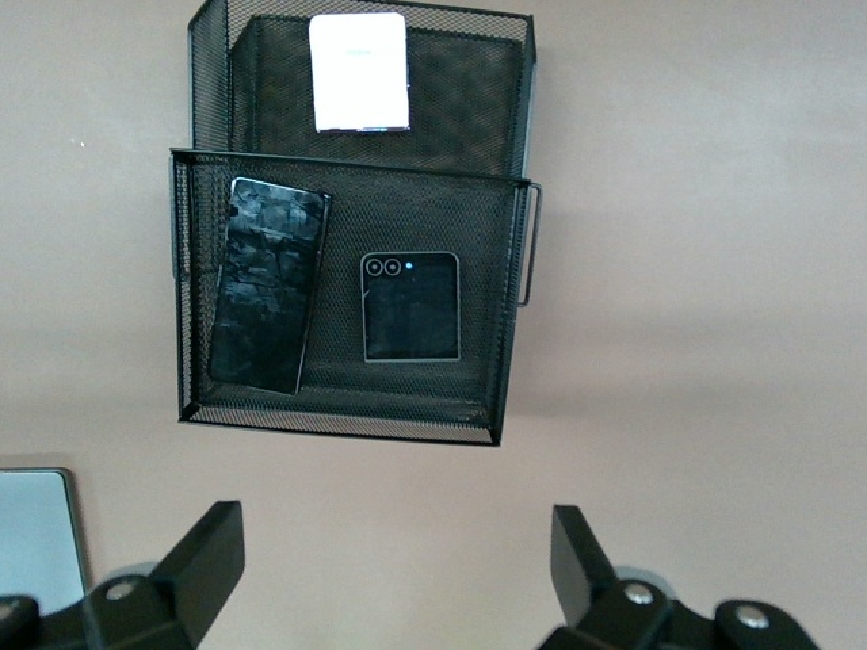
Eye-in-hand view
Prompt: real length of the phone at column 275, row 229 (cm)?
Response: 16.4 centimetres

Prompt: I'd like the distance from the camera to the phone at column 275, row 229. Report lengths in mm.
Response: 405 millimetres

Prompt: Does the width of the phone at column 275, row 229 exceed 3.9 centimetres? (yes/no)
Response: yes

